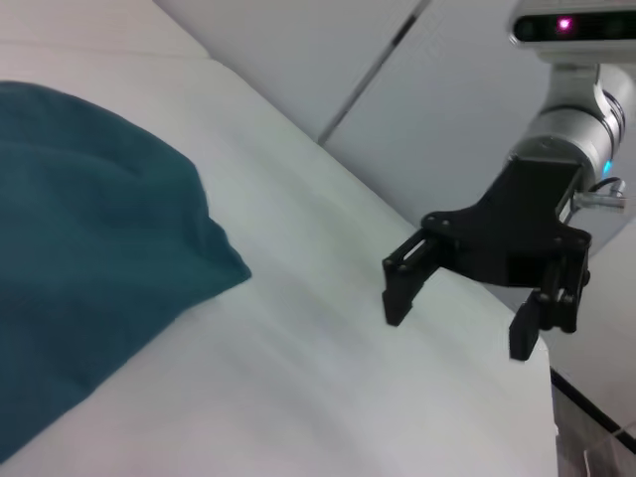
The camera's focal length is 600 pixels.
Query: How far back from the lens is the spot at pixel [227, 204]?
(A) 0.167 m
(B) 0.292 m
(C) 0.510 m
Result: C
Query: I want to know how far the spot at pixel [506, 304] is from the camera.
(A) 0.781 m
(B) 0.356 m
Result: A
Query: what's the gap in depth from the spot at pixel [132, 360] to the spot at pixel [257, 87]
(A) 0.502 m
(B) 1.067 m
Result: A
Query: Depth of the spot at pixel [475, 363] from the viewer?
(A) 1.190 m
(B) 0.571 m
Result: B
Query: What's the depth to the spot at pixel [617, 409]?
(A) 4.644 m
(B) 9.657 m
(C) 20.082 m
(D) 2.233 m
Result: D
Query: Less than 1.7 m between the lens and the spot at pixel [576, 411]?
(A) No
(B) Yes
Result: A
